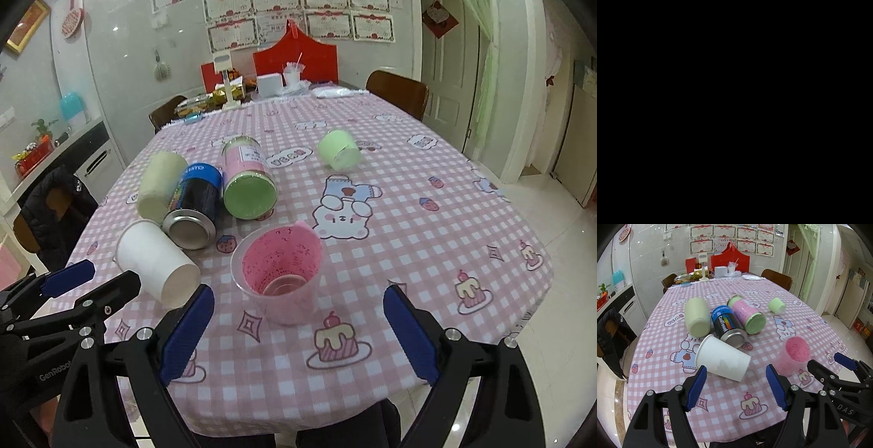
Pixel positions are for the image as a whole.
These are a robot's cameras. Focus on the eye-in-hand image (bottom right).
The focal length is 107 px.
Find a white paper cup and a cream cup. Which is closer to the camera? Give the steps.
White paper cup: pixel (721, 358), depth ≈ 17.2 cm
Cream cup: pixel (698, 319), depth ≈ 23.7 cm
Compare the depths: 17.2 < 23.7
Closer to the camera: white paper cup
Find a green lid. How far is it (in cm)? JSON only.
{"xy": [756, 324], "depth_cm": 27.4}
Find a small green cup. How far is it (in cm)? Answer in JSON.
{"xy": [776, 308], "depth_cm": 35.7}
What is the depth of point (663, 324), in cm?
32.1
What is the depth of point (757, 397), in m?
0.179
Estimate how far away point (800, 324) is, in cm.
35.4
